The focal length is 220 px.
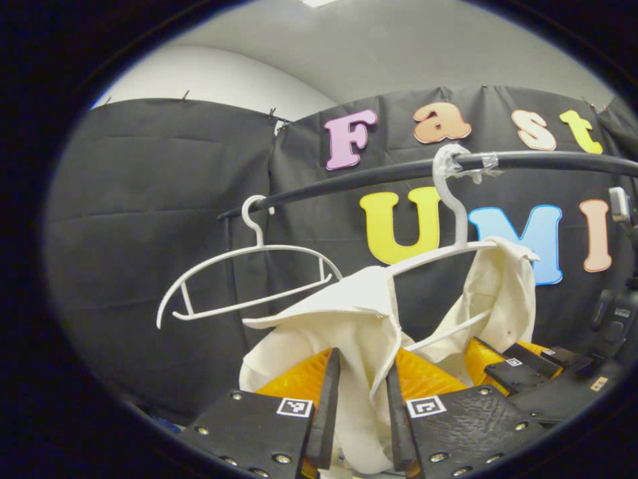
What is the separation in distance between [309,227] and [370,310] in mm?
893

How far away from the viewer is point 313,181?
105.4 cm

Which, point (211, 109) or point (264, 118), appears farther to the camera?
point (264, 118)

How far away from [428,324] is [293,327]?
2.361ft

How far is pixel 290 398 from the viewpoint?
2.79 inches

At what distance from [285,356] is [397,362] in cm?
8.1

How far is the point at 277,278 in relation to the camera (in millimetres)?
1058

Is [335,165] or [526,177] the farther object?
[335,165]

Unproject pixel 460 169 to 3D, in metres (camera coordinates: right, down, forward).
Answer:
(0.109, -0.065, 0.132)

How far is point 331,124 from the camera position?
1007 mm

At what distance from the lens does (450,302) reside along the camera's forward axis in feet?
1.988

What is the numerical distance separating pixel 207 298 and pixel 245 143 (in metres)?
0.976

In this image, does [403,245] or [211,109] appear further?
[211,109]

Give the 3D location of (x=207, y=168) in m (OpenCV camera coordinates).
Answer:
(-0.594, -0.407, 0.936)

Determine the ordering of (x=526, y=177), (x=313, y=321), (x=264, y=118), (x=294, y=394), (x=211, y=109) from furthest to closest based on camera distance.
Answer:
(x=264, y=118) > (x=211, y=109) > (x=526, y=177) > (x=313, y=321) > (x=294, y=394)

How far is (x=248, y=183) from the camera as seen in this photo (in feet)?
3.595

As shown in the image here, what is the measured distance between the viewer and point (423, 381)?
0.228 ft

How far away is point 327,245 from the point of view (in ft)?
3.080

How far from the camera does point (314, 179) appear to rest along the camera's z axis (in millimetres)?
1054

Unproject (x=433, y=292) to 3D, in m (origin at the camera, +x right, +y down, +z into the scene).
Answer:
(0.398, 0.215, 0.647)

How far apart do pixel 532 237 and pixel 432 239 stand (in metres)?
0.374

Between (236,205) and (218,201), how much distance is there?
100mm

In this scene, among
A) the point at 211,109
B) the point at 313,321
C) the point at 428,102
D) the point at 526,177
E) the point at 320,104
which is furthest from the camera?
the point at 320,104
